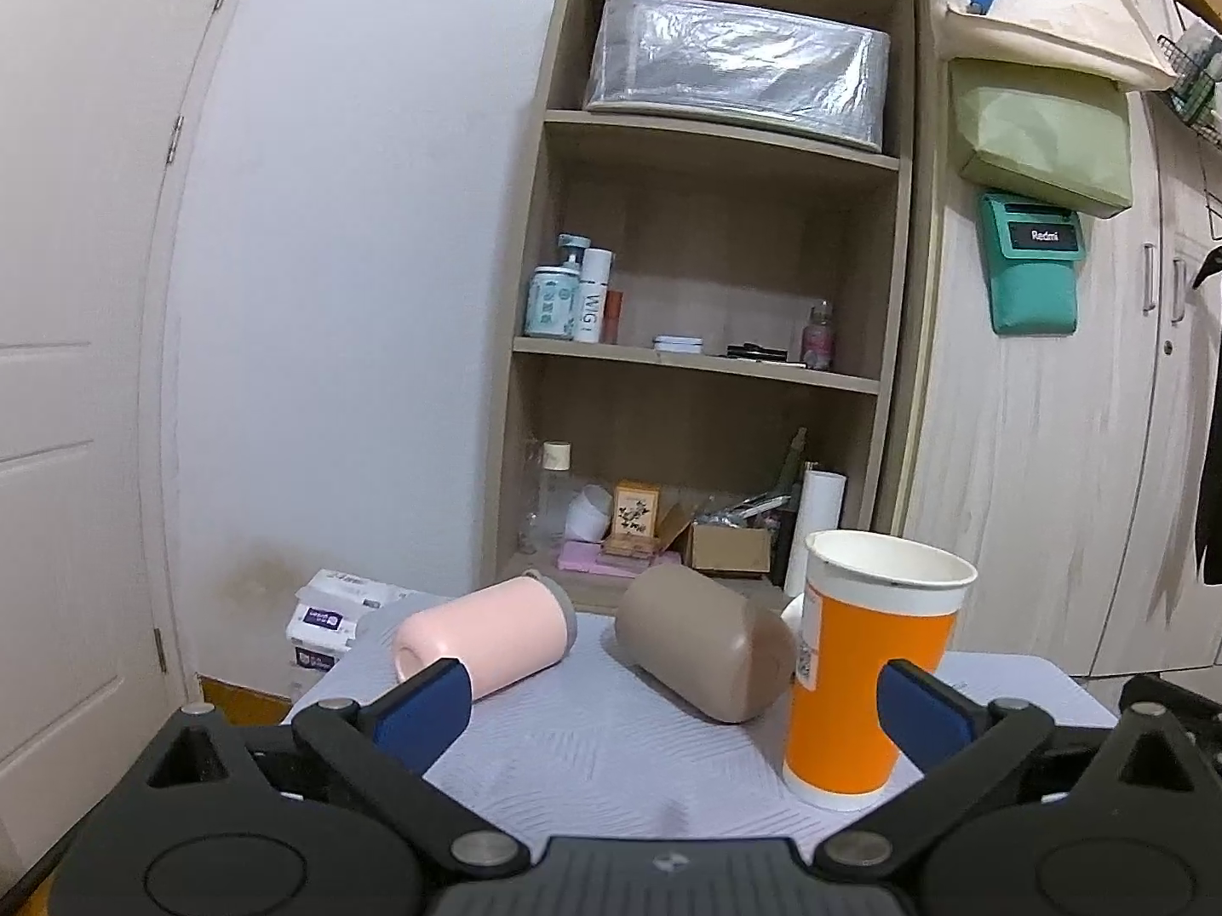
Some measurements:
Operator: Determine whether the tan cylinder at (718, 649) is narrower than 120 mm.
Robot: yep
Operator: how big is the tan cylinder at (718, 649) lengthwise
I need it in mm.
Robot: 121 mm
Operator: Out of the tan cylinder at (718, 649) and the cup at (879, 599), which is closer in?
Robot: the cup
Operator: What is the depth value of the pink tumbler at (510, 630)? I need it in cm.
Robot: 37.1 cm
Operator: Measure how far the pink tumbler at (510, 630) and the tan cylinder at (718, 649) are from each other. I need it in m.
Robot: 0.124 m
